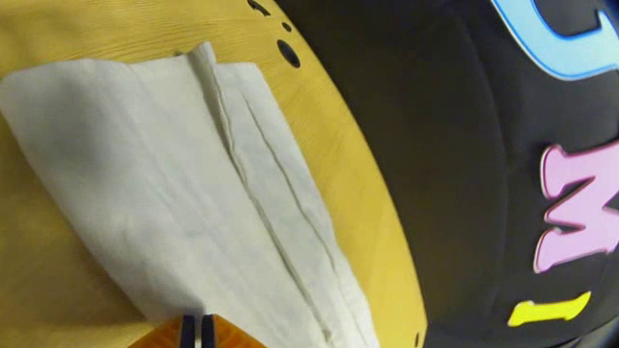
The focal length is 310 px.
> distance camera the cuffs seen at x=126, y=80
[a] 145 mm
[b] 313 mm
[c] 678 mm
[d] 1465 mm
a
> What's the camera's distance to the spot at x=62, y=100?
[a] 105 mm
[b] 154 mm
a
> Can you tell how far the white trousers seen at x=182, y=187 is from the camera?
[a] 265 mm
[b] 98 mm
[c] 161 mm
c
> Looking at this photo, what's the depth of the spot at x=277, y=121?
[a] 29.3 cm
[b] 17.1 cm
a
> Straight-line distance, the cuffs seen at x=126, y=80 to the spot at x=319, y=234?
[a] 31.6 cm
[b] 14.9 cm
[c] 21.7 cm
c
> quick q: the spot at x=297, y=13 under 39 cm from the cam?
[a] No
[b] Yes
a
